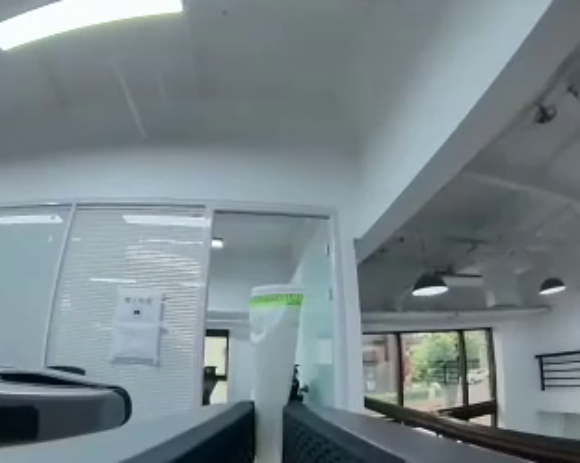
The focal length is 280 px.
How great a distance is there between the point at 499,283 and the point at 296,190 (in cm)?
367.9

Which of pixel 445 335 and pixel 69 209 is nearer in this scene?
pixel 69 209

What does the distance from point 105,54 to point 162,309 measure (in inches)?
86.34

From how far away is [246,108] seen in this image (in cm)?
249.3

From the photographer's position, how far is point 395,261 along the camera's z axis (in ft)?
16.24

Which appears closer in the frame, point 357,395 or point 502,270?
point 357,395

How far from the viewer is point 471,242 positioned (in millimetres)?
4633

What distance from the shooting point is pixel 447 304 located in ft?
15.35

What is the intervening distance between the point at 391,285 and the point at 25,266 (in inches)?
195.38

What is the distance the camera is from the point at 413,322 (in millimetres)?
4756

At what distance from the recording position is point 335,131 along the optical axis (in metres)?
2.49

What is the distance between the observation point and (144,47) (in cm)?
200.7

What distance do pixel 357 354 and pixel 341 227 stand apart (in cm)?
91.9

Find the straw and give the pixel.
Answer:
[274, 361]

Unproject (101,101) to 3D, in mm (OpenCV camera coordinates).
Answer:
(-1800, -1322, 2353)

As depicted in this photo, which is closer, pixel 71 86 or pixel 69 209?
pixel 69 209

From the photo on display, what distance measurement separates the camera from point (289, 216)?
2.15 meters

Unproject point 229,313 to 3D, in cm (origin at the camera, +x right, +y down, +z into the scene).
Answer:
(-100.5, 134.7, 445.3)
